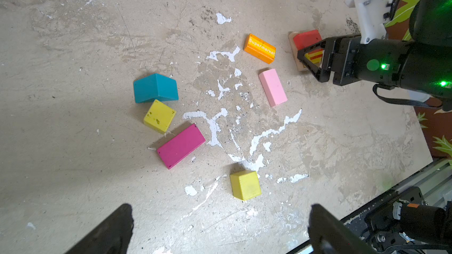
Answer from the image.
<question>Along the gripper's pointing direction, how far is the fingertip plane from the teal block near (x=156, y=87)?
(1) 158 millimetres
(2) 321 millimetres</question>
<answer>(1) 158 millimetres</answer>
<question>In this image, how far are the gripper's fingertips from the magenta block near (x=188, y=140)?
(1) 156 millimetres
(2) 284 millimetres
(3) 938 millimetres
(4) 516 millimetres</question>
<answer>(1) 156 millimetres</answer>
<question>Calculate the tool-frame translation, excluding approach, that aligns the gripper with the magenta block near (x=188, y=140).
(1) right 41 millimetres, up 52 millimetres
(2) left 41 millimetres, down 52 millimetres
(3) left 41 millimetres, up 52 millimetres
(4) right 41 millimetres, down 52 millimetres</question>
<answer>(2) left 41 millimetres, down 52 millimetres</answer>
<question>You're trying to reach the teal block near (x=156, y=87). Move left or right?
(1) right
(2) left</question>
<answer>(2) left</answer>
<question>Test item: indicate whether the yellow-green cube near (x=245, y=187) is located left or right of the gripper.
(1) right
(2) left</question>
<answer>(1) right</answer>
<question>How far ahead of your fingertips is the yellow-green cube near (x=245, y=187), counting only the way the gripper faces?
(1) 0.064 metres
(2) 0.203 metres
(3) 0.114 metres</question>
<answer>(3) 0.114 metres</answer>
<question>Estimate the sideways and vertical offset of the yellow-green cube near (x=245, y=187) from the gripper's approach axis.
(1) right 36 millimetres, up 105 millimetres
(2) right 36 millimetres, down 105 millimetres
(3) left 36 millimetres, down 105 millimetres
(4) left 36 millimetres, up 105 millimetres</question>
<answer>(2) right 36 millimetres, down 105 millimetres</answer>
